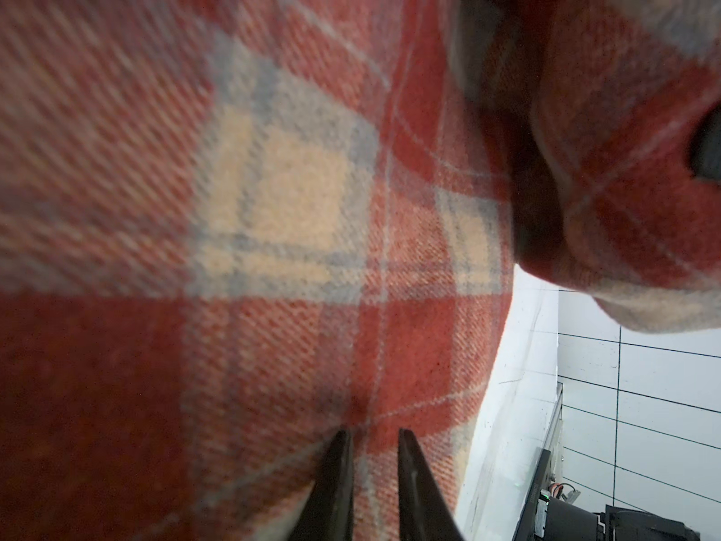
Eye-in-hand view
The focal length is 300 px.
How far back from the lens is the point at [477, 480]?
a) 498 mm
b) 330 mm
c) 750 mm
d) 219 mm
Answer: d
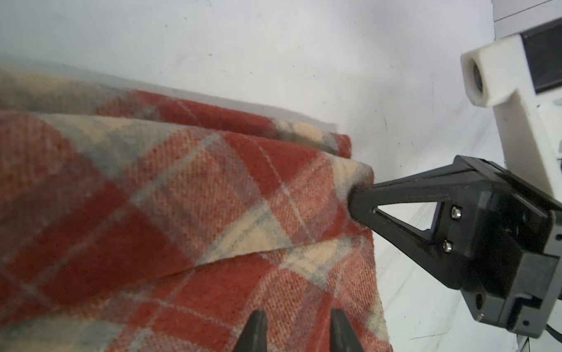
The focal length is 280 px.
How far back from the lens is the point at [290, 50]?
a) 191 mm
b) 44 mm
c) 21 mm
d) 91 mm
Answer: a
